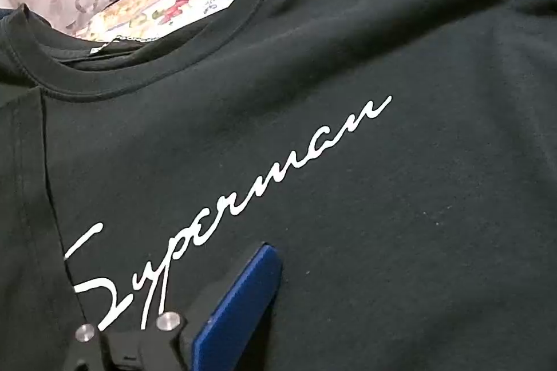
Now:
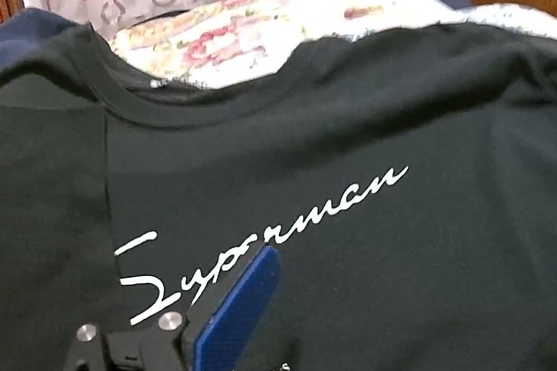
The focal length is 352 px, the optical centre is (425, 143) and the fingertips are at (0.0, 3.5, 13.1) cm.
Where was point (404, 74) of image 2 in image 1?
out of view
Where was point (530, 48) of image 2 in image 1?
out of view
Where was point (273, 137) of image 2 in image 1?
[227, 83]
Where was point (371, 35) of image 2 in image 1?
out of view
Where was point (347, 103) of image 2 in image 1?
[312, 28]
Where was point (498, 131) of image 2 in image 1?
[504, 42]
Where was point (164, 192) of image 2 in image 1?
[107, 173]
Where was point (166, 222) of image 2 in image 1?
[112, 209]
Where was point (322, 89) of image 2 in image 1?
[282, 17]
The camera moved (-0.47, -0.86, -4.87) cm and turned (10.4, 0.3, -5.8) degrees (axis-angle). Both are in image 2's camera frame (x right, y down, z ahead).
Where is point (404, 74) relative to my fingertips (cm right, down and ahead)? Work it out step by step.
Same point in image 1: out of view, so can't triangulate
Depth: about 26.6 cm
Right of the camera = (x - centre x) * depth / focal length = (404 - 425) * 26.6 / 352 = -1.6 cm
Down from the camera = (y - centre y) * depth / focal length = (74 - 143) * 26.6 / 352 = -5.2 cm
From the fingertips = (right, down, depth) - fingertips = (-1.6, -5.2, 26.6) - (0.0, 3.5, 13.1) = (-1.6, -8.7, 13.5) cm
Between the fingers? no
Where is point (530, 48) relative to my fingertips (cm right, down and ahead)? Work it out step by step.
Same point in image 1: out of view, so can't triangulate
Depth: about 28.0 cm
Right of the camera: about 8.9 cm
Down from the camera: about -8.0 cm
From the fingertips = (right, down, depth) - fingertips = (8.9, -8.0, 28.0) - (0.0, 3.5, 13.1) = (8.9, -11.5, 14.9) cm
Between the fingers? no
